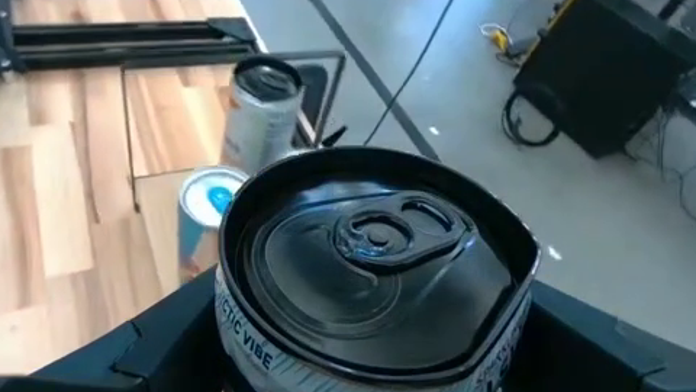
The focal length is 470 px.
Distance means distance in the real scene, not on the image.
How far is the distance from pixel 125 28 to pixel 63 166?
0.851ft

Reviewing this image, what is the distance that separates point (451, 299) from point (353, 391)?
0.077ft

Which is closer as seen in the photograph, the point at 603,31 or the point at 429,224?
the point at 429,224

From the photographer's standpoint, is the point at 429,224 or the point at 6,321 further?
the point at 6,321

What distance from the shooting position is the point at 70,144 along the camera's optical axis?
1.695 feet

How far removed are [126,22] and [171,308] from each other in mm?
710

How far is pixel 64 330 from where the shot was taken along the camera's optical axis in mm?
391

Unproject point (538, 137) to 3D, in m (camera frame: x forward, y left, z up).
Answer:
(2.332, -0.920, 0.284)

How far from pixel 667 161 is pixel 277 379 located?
2957 mm

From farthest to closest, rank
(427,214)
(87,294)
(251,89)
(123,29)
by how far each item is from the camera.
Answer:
(123,29)
(87,294)
(251,89)
(427,214)

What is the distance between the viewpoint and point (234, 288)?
0.07 meters

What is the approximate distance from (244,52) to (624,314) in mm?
1666

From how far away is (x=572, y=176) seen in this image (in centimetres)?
218.4

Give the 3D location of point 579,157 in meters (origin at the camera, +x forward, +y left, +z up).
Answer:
(2.308, -1.102, 0.183)

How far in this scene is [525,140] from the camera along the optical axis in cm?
226.3

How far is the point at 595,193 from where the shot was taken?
2.15 metres

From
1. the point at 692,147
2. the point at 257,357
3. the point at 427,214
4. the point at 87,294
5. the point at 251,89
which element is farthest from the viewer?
the point at 692,147

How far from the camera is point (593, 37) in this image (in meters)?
2.18

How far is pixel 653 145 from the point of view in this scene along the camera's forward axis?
2.59 meters

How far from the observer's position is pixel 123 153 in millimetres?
530

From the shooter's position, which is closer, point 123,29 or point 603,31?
point 123,29

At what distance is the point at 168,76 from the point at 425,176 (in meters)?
0.62

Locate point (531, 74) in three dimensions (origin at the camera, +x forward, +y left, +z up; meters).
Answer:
(2.406, -0.914, 0.605)
